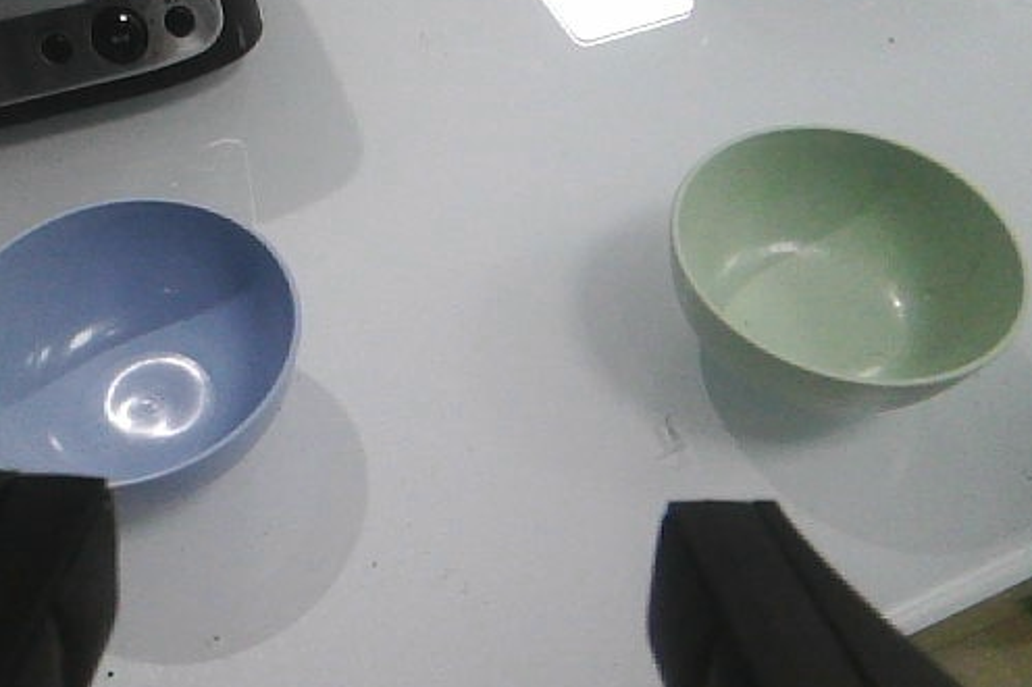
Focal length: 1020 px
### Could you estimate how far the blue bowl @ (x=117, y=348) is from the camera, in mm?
433mm

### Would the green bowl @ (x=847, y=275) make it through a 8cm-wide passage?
no

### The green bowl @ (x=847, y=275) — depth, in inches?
18.0in

